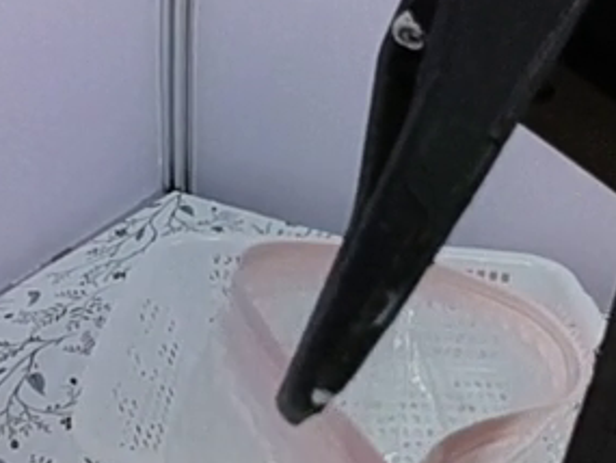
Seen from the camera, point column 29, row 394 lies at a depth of 22.1in.
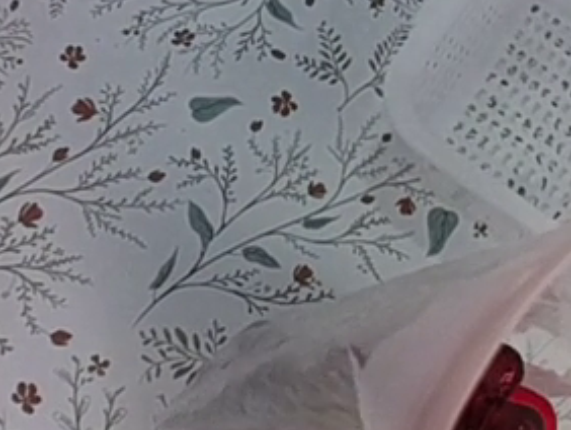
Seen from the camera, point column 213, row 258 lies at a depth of 15.7in.
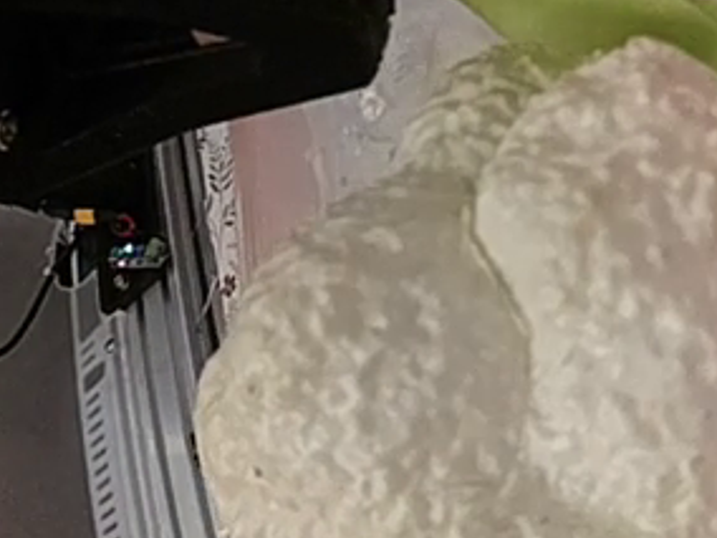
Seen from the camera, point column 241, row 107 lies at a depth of 4.9in.
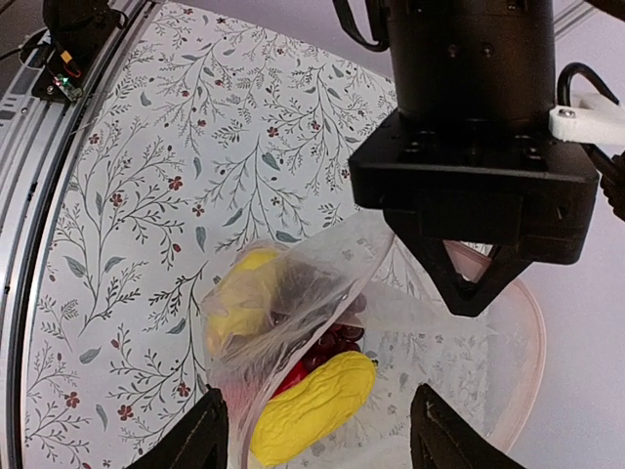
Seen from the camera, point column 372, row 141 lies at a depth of 3.8in.
